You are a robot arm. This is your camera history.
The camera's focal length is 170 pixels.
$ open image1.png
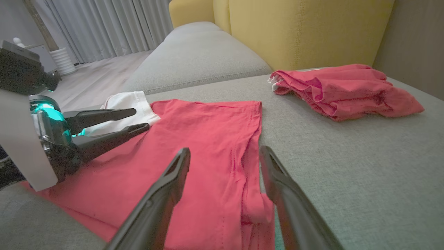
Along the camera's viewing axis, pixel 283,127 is 22.2 cm out.
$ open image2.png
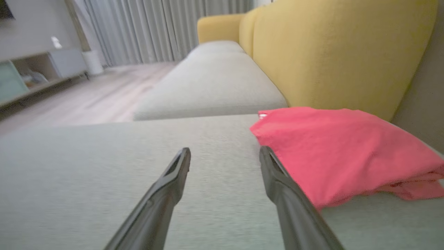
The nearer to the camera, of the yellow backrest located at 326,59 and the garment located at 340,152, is the garment.
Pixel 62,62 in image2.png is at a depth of 209.6 cm.
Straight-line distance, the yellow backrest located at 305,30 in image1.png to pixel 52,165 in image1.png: 59.3 cm.
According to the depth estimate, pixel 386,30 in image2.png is 38.4 cm from the camera.
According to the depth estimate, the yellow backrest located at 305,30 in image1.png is 46.6 cm from the camera.
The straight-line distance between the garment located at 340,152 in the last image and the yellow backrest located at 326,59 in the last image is 36.2 cm.
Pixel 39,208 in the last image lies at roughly 21.0 cm from the camera.
